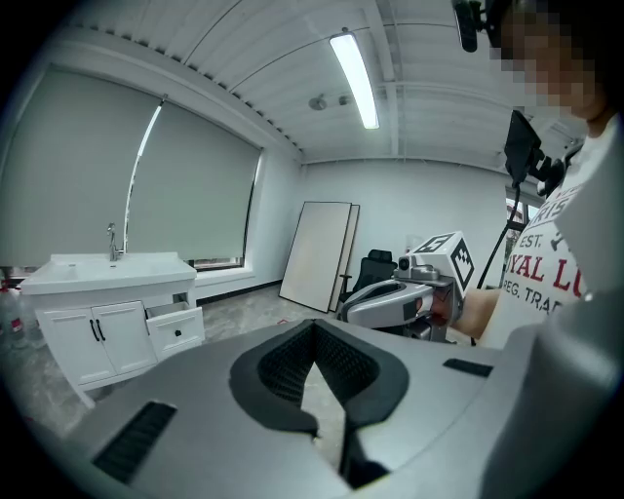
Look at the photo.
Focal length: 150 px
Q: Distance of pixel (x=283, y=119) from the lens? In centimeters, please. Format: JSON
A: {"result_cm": 197.5}
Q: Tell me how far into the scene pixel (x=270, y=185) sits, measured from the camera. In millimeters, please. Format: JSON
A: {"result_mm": 2528}
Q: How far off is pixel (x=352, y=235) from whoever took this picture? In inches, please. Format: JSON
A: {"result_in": 93.6}
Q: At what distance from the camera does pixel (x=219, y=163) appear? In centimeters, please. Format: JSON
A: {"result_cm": 183.6}
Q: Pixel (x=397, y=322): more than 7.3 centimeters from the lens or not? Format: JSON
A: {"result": true}
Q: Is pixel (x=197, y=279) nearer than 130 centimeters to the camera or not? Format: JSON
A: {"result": false}
